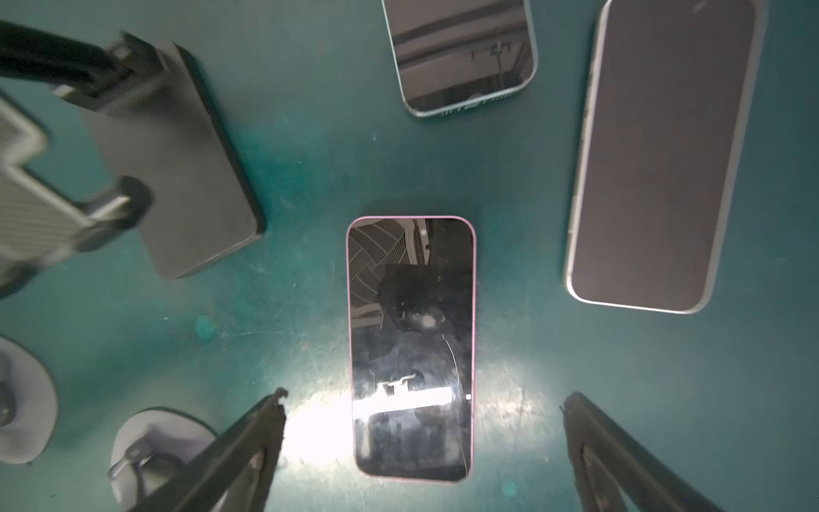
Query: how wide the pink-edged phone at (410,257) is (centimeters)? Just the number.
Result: 7.2
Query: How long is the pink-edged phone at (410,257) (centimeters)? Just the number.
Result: 15.0
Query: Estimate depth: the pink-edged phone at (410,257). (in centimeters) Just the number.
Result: 16.0
